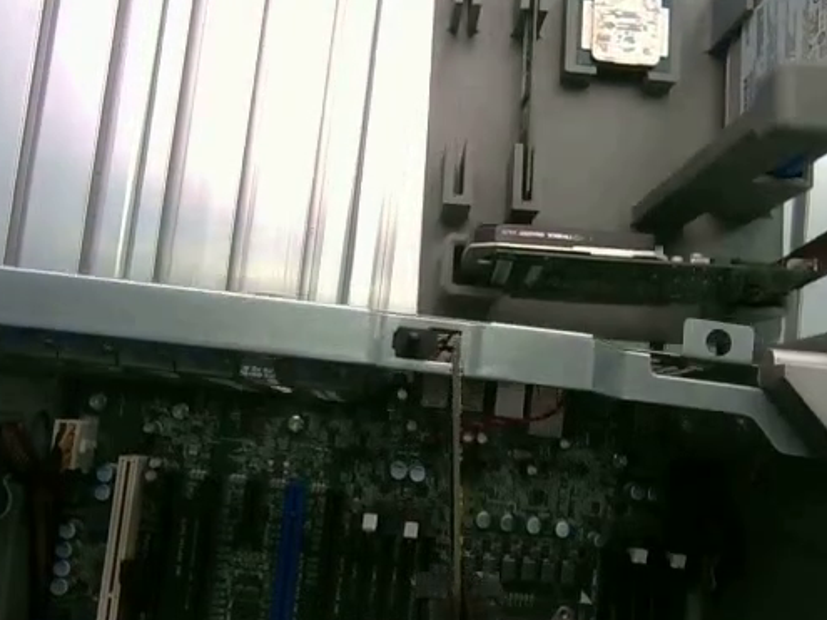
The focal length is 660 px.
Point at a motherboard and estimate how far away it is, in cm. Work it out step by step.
Pixel: (241, 525)
Edge pixels: (54, 563), (658, 518)
Size in pixels = √((658 - 54)² + (563 - 518)²) = 606 px
Actual size ≈ 30.6 cm
Distance = focal length × actual size / size in pixels = 660 × 30.6 / 606 = 33.3 cm
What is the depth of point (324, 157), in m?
0.36
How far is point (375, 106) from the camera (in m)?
0.37
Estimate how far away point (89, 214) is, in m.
0.35
